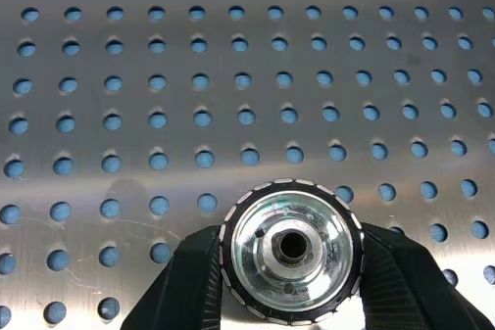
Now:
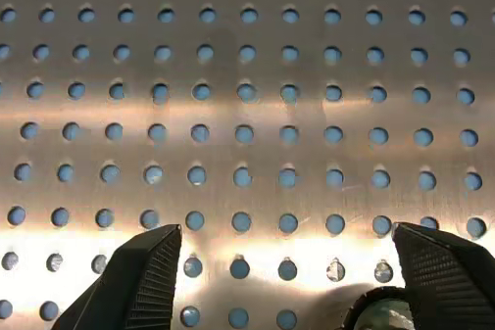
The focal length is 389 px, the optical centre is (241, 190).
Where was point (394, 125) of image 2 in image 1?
hidden
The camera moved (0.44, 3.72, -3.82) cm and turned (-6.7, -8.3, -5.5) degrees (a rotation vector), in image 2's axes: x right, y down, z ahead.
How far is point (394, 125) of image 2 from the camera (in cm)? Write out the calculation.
Same point in image 1: hidden, so can't triangulate
Depth ≈ 15.5 cm
